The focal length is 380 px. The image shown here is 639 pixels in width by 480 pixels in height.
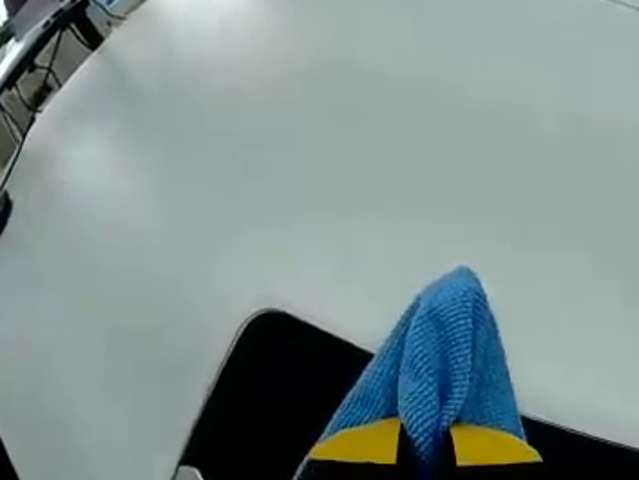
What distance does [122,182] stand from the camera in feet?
0.860

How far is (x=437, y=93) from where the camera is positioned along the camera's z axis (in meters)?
0.201

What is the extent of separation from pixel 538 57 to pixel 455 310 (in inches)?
7.61

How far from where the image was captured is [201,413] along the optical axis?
153mm

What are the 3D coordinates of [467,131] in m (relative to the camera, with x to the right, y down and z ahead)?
(0.075, -0.058, 0.181)

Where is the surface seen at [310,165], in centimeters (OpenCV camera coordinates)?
(-0.6, -4.0, 20.2)

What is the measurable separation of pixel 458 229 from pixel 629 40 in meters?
0.218

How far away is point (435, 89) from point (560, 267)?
12.6 centimetres

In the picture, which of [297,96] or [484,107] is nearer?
[484,107]

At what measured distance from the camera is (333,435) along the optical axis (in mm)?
91

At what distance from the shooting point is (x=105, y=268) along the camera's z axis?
224 millimetres

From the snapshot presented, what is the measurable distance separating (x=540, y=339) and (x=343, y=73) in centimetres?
20.0

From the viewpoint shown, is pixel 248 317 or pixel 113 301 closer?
pixel 248 317

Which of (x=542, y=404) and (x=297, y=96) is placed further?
(x=297, y=96)

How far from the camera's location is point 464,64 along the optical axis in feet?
0.684

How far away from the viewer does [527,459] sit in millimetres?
71

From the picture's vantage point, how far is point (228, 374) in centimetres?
15.7

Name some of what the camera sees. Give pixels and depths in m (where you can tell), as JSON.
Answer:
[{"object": "mirror", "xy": [257, 403]}, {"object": "cloth", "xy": [442, 345], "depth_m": 0.100}]
